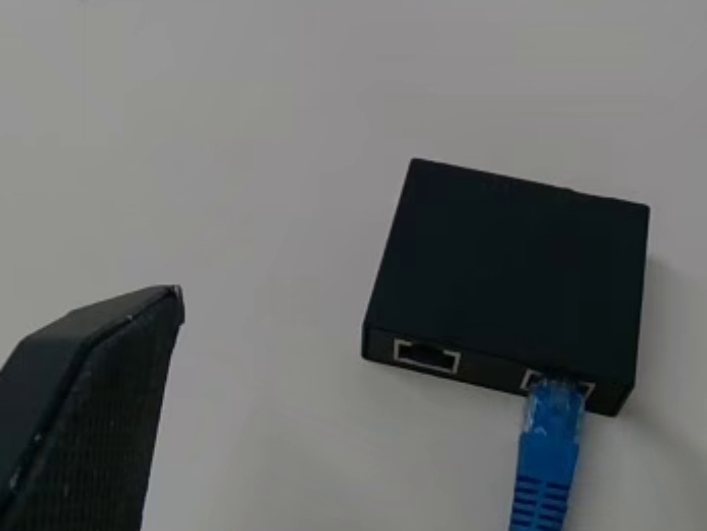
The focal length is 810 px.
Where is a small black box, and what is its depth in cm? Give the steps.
Pixel: (508, 285)
Edges: (385, 257), (639, 313)
Apparent size = √((639 − 385)² + (313 − 257)²) = 260 px
True size ≈ 5.2 cm
Distance = focal length × true size ÷ apparent size = 810 × 5.2 ÷ 260 = 16.2 cm
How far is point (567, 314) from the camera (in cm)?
15.8
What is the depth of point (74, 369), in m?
0.07
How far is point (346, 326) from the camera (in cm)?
17.5
